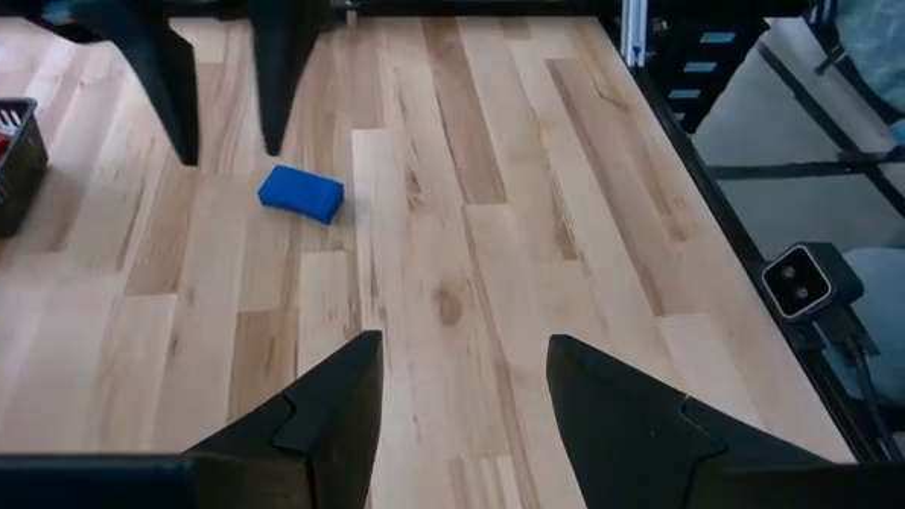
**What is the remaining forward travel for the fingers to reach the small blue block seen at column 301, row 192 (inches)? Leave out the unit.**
11.8

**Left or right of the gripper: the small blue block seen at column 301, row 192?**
left

